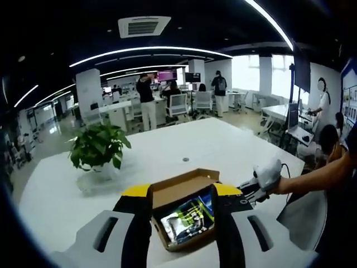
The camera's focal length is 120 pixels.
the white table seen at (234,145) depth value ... 0.83 metres
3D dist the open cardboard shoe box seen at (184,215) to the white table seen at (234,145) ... 0.65 metres
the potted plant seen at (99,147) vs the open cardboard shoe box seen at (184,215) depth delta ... 0.06 metres
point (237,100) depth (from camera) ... 4.62 metres
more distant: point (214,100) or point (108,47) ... Point (214,100)
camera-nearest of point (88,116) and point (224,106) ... Point (88,116)
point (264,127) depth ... 2.08 metres
